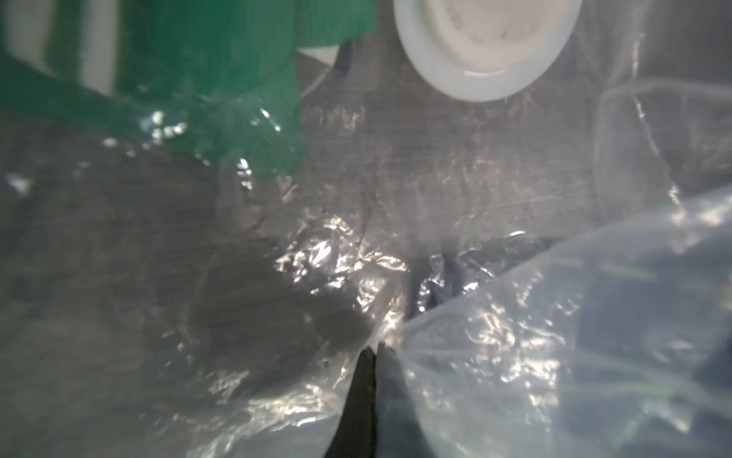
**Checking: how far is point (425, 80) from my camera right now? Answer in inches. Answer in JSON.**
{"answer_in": 3.5}

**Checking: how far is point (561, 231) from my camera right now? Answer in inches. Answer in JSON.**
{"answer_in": 4.7}

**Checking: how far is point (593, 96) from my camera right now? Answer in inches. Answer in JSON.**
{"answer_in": 4.3}

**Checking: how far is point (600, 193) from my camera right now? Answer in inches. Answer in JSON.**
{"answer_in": 4.8}

